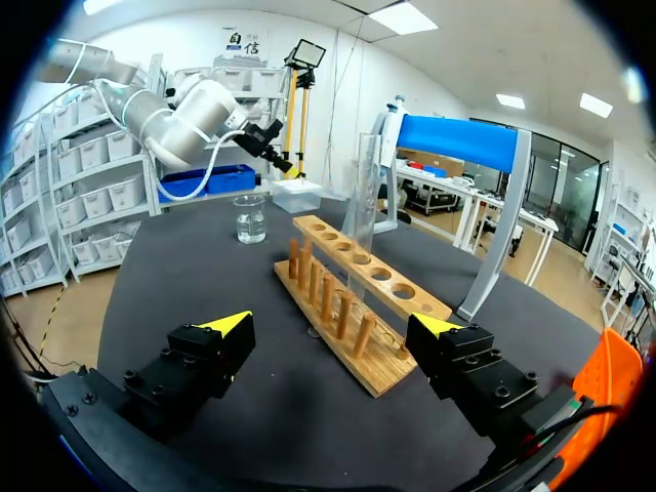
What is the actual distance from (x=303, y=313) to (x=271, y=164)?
2189 mm

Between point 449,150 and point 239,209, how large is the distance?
1.242 feet

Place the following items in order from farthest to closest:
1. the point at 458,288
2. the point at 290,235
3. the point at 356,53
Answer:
the point at 356,53 > the point at 290,235 > the point at 458,288

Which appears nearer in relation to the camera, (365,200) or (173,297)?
(365,200)

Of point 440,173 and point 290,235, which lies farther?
point 440,173

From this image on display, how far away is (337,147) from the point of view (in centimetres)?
265.1

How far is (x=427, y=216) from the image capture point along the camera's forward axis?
3.138 metres

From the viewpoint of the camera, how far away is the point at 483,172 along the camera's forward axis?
4479mm

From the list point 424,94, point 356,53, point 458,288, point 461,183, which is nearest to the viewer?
point 458,288

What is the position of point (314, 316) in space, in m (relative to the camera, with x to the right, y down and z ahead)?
(-0.021, 0.088, 0.238)

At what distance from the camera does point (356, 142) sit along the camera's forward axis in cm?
277.9

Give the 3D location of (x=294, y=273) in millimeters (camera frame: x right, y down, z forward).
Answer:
(-52, 47, 295)

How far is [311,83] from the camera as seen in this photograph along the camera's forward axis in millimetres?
1629

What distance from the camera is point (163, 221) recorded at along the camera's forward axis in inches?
18.97

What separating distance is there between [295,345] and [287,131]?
5.737 feet

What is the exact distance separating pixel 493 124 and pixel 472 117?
0.686m

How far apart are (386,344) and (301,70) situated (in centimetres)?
214.8

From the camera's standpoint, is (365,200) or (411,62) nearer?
(365,200)

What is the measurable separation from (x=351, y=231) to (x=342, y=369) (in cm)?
30.1

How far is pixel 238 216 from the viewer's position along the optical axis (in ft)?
1.281

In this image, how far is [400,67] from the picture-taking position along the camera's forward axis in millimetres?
2590

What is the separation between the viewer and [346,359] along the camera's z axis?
189 mm

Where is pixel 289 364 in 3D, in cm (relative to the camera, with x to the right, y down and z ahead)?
(-4.4, 12.7, 19.1)
